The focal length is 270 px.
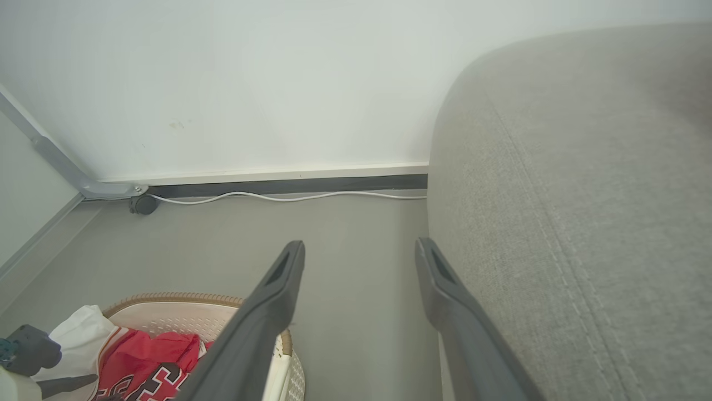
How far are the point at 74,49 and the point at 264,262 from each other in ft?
1.894

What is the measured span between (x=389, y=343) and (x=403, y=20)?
523mm

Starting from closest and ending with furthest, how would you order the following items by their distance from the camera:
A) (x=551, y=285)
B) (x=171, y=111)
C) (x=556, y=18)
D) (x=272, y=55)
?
(x=551, y=285) < (x=556, y=18) < (x=272, y=55) < (x=171, y=111)

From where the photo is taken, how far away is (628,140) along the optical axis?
143 millimetres

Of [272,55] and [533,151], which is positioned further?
[272,55]

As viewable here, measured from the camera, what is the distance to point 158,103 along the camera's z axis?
601mm

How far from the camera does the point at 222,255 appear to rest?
2.060ft

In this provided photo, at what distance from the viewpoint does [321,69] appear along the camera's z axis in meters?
0.513

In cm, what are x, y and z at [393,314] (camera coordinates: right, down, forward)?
(6.8, 16.0, 47.2)

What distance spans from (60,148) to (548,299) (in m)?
1.102

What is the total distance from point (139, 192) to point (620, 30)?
1.007 metres

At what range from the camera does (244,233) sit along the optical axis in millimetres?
665

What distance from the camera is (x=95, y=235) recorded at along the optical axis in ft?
2.455

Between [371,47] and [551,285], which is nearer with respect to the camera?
[551,285]

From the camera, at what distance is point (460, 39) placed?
450mm

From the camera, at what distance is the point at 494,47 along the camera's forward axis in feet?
1.479

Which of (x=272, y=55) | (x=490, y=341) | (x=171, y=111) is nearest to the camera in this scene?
(x=490, y=341)

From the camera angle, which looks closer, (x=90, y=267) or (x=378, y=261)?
(x=378, y=261)

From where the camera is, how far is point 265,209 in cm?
71.8

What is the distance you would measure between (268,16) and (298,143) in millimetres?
248

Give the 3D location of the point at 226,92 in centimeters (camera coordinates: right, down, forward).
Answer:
(-26.5, -26.8, 56.7)

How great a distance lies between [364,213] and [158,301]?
16.92 inches

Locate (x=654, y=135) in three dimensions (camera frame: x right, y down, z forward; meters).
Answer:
(0.161, -0.046, 0.138)
